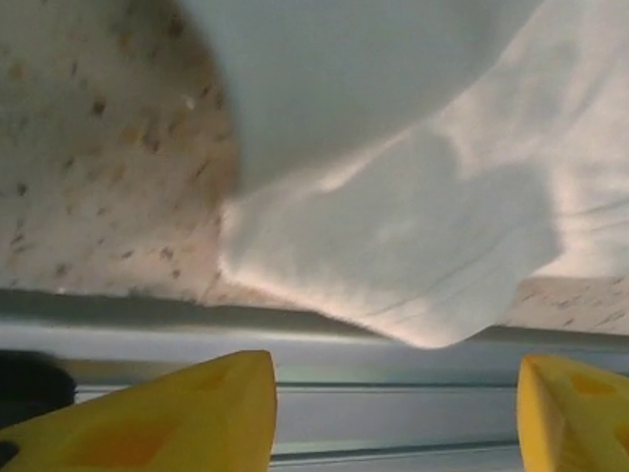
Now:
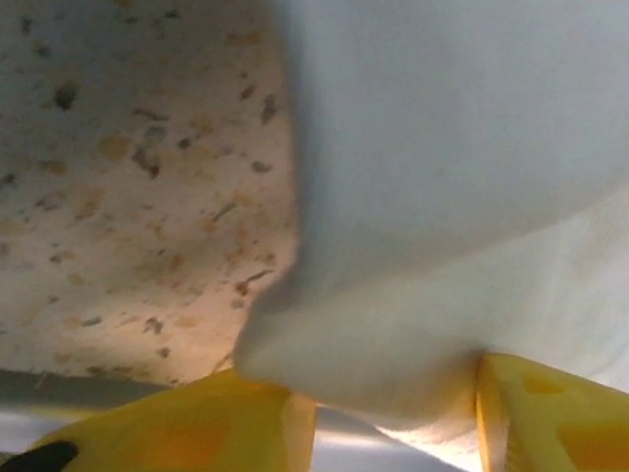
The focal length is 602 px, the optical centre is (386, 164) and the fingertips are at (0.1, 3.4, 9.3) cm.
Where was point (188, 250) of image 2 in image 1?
[182, 198]
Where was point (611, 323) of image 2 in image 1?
[480, 224]
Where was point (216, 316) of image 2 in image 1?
[205, 244]
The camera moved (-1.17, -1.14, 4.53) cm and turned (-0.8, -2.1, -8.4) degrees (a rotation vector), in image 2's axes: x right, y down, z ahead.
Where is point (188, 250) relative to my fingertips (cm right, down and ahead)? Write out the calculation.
Match in image 1: (182, 198)
Lens distortion: small
With the camera's turn undone = (182, 198) rotated by (0.8, 2.1, 8.4) degrees = (204, 161)
Disparity in y = 161 - 250 = -89 px
Pixels from centre = 161 - 164 = -3 px
Depth = (focal length · move down - pixels from centre · move ahead) / disparity = (602 · (-1.14) - (-3) · 4.53) / (-89) = (-686.28 - (-13.59)) / (-89) = -672.69 / (-89) = 7.6 cm
Right of the camera = (x - centre x) · depth / focal length = (188 - 386) · 7.6 / 602 = -2.5 cm
Down from the camera = (y - centre y) · depth / focal length = (250 - 164) · 7.6 / 602 = 1.1 cm
Offset = (right, down, depth) - fingertips = (-2.5, 1.1, 7.6) - (0.1, 3.4, 9.3) = (-2.6, -2.3, -1.7) cm
Between the fingers? no
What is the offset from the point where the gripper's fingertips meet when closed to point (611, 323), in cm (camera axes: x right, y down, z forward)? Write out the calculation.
Match in image 1: (480, 224)
Lens distortion: small
With the camera's turn undone = (480, 224) rotated by (0.8, 2.1, 8.4) degrees = (493, 231)
Disparity in x = 493 - 611 = -118 px
Pixels from centre = 493 - 386 = 107 px
Depth = (focal length · move right - pixels from centre · move ahead) / disparity = (602 · (-1.17) - 107 · 4.53) / (-118) = (-704.34 - 484.71) / (-118) = -1189.05 / (-118) = 10.1 cm
Right of the camera = (x - centre x) · depth / focal length = (611 - 386) · 10.1 / 602 = 3.8 cm
Down from the camera = (y - centre y) · depth / focal length = (323 - 164) · 10.1 / 602 = 2.7 cm
Offset = (right, down, depth) - fingertips = (3.8, 2.7, 10.1) - (0.1, 3.4, 9.3) = (3.7, -0.7, 0.8) cm
Between the fingers? maybe
